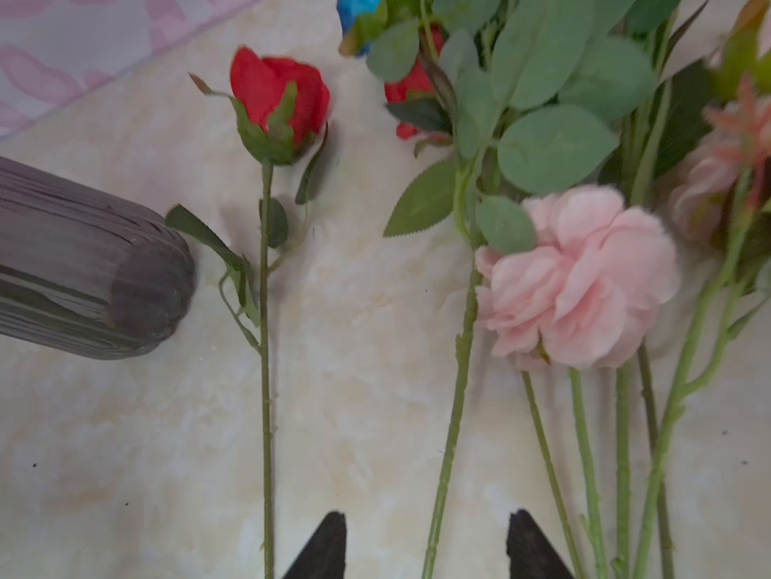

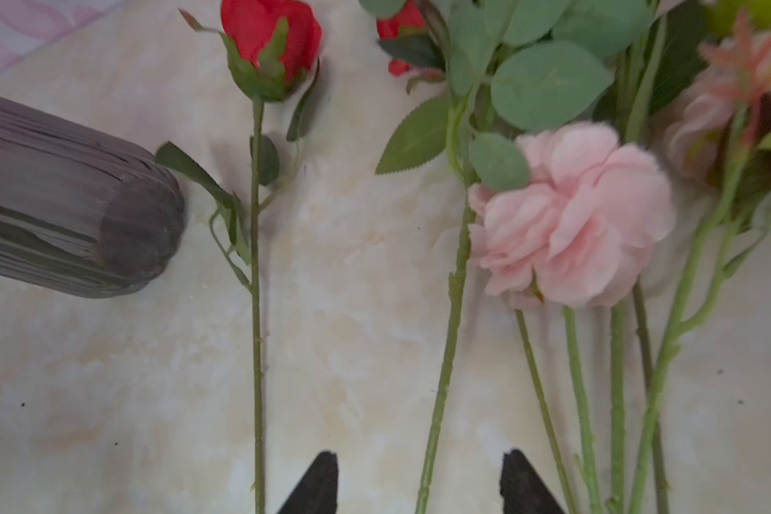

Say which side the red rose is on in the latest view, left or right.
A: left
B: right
A
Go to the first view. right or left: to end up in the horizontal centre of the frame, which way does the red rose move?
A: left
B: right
B
